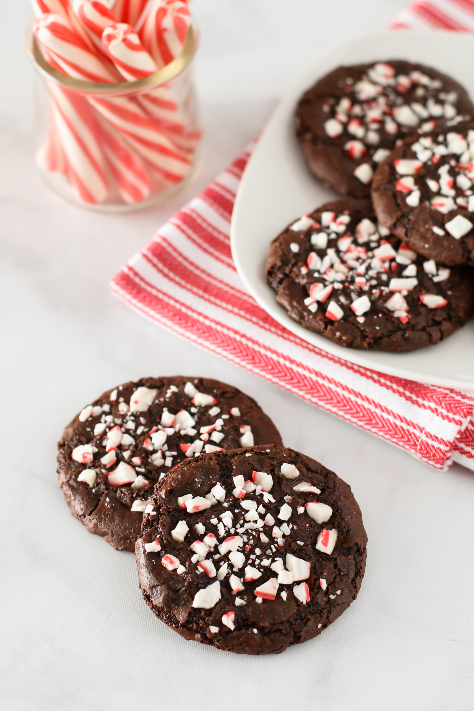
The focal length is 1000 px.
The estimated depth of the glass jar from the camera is 42.7 cm.
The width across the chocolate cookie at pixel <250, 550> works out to 8.1 cm.
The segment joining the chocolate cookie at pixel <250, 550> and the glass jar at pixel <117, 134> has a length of 18.9 cm.
